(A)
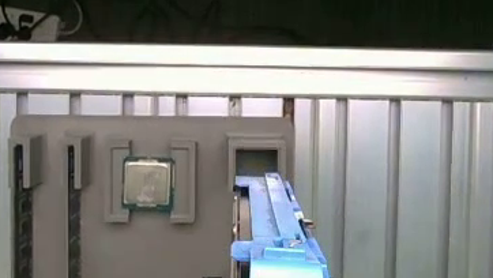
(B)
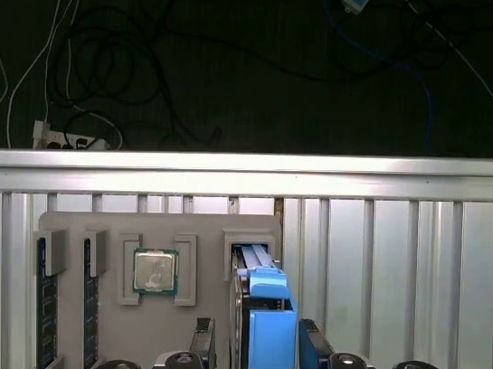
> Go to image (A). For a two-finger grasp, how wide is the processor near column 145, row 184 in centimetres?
3.6 centimetres
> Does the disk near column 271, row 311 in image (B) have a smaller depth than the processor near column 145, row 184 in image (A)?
yep
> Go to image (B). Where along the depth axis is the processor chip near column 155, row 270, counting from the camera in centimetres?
29.2 centimetres
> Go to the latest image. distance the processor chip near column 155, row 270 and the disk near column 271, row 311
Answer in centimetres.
15.9 centimetres
